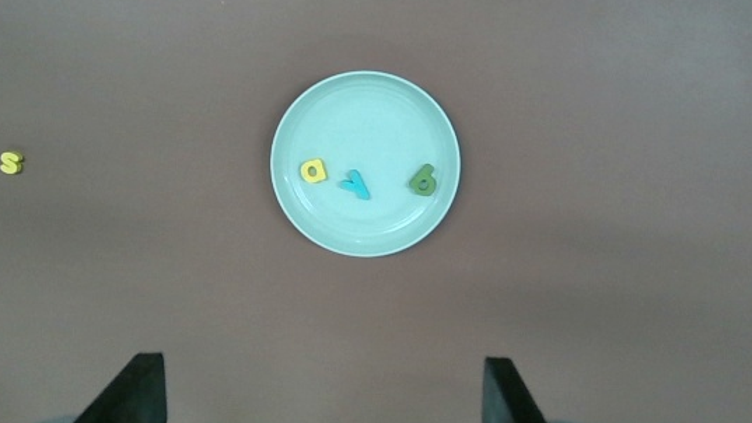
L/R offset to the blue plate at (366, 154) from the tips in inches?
Right 0.6 inches
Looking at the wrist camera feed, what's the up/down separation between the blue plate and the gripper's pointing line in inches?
Up 1.1 inches
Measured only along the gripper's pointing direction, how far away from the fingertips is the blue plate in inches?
Roughly 16.8 inches
